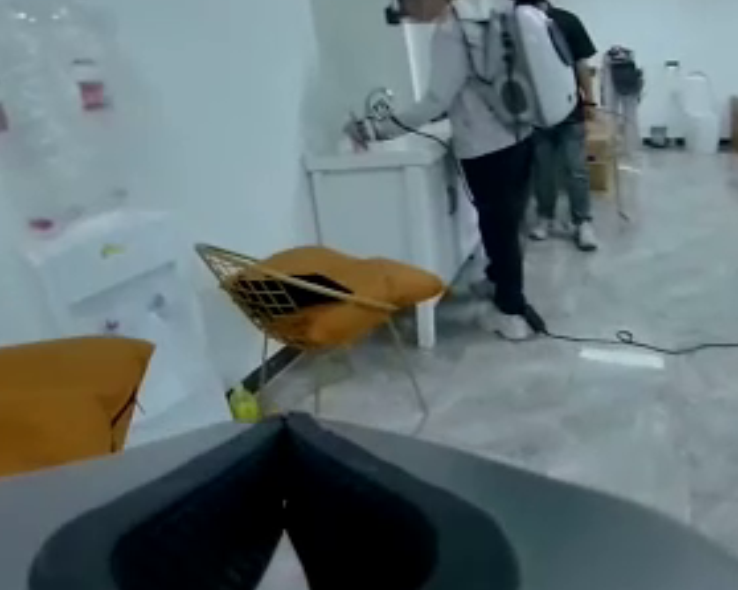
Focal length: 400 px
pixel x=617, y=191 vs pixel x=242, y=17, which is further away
Pixel x=617, y=191
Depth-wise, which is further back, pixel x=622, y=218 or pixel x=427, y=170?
Pixel x=622, y=218
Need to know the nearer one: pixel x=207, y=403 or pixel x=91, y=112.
Pixel x=91, y=112
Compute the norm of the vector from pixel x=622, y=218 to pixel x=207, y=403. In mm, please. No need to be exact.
Around 2929 mm
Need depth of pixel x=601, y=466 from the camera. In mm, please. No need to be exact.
Around 1072 mm
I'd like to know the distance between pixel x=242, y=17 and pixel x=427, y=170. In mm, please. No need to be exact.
Around 851 mm
